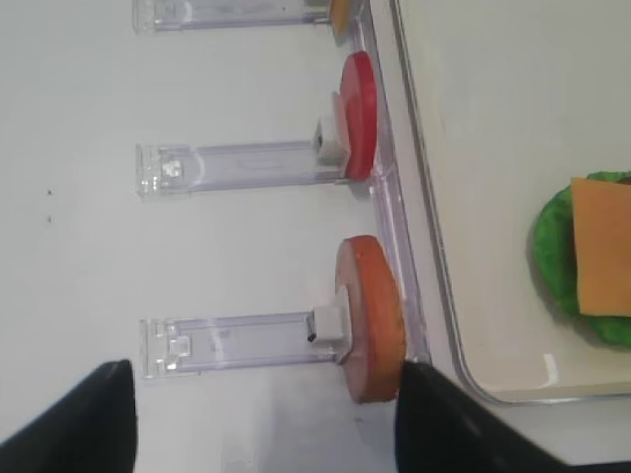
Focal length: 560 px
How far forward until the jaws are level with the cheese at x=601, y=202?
~0.235 m

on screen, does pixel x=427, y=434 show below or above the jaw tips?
Below

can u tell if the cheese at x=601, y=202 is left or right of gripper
Right

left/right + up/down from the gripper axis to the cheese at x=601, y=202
0.211 m to the right, 0.030 m down

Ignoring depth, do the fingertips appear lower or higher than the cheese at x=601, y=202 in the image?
Lower

